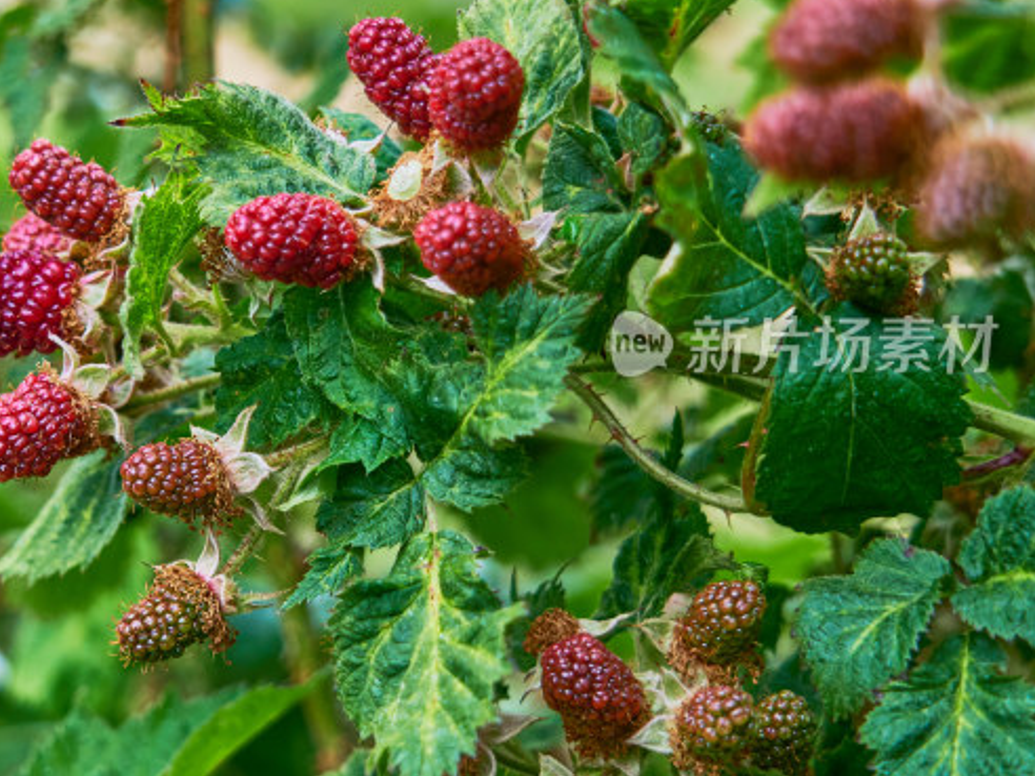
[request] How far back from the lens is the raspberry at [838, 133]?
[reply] 34.8 centimeters.
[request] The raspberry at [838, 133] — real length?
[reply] 2.8 centimeters.
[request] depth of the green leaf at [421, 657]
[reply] 41.1 centimeters.
